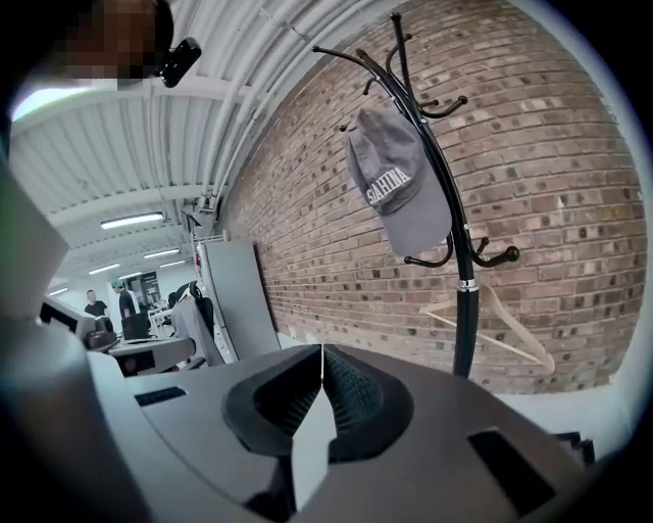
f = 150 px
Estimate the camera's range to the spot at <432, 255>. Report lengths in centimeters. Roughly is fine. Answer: Somewhere near 56 centimeters.
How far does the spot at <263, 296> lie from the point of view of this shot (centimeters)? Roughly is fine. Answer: 171 centimeters from the camera.
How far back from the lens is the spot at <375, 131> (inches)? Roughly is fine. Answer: Somewhere near 8 inches.
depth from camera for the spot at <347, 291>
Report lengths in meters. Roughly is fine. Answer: Roughly 0.92 meters from the viewpoint.
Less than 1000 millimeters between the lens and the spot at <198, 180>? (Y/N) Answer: N
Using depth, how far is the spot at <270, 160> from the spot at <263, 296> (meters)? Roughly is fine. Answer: It's about 1.45 meters.
